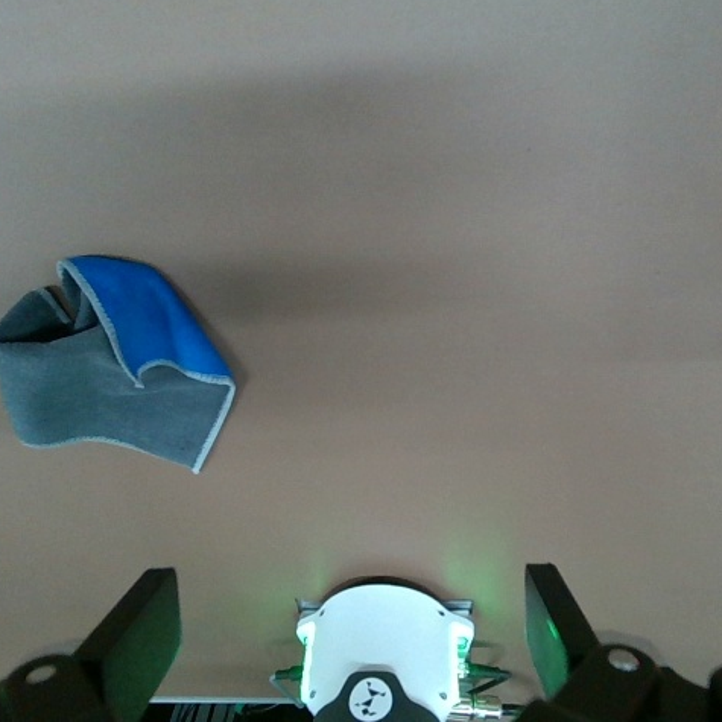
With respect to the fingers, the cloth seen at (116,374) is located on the left.
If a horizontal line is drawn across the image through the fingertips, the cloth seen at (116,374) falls above it.
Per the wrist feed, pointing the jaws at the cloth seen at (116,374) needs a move up.
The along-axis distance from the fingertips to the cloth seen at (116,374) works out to 28.8 cm.
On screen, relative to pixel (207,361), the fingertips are lower.
